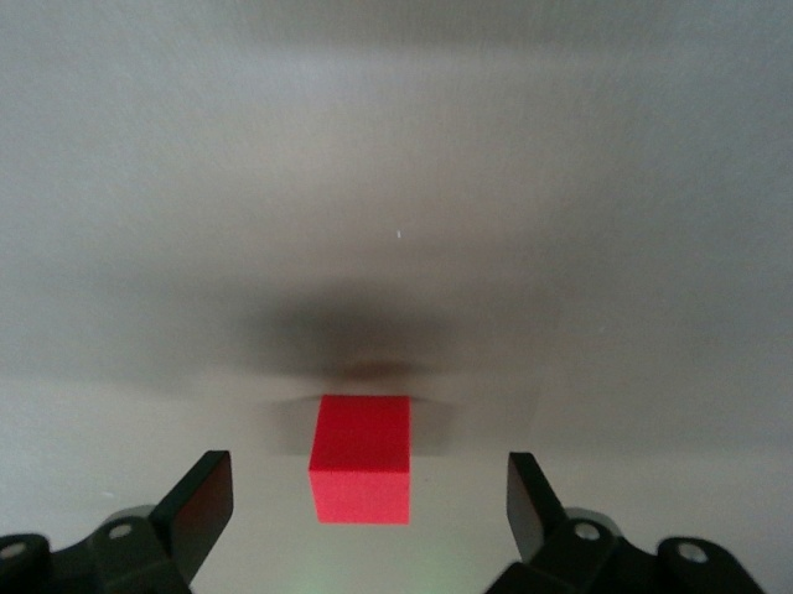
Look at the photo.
1. narrower than 7cm, the red cube? (Y/N)
Y
2. Tell me how far into the scene the red cube sits, measured from the camera. Reply in plain English.
Approximately 17.4cm.
